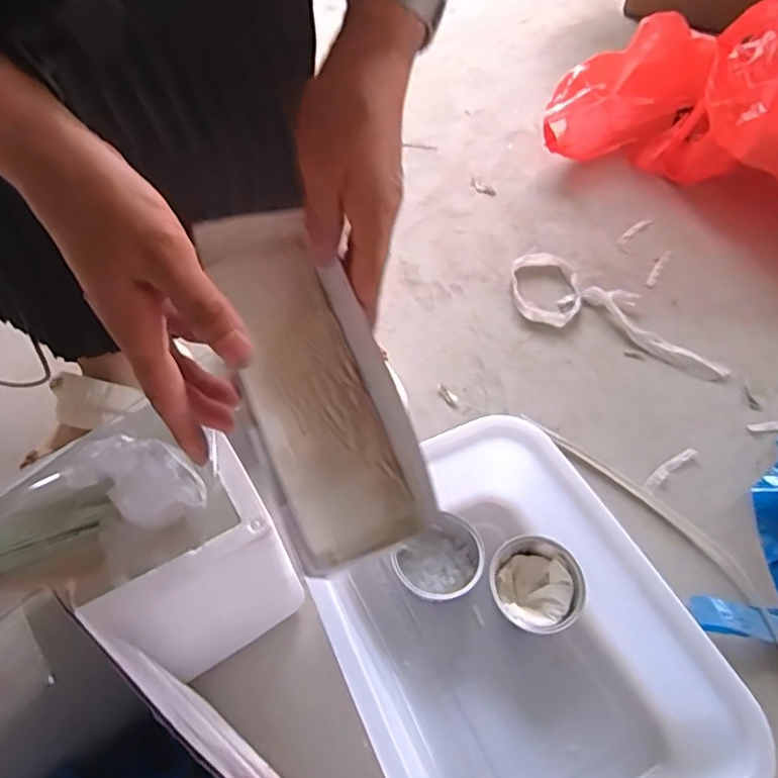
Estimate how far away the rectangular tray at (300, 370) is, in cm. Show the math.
Opposite edges: (255, 213), (374, 552)
Real size ≈ 22.2 cm
Apparent size = √((374 - 255)² + (552 - 213)²) = 359 px
Focal length ≈ 590 px
Depth = focal length × real size / apparent size = 590 × 22.2 / 359 = 36.5 cm
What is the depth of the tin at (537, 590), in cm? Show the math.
Opposite edges: (539, 535), (539, 634)
Real size ≈ 8.9 cm
Apparent size = 634 - 535 = 99 px
Depth = focal length × real size / apparent size = 590 × 8.9 / 99 = 53.0 cm
